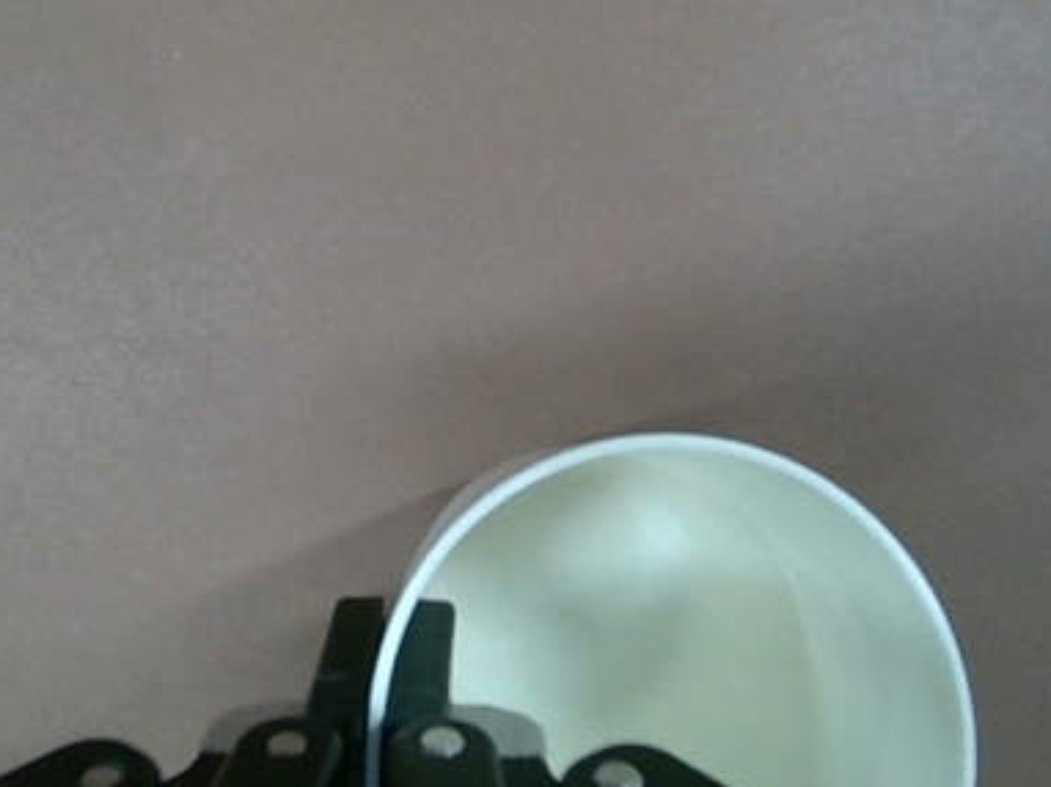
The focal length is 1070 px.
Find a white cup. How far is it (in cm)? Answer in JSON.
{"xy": [683, 595], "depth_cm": 20.2}
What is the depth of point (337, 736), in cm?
12.1
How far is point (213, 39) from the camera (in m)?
0.228
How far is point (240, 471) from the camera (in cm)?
22.2
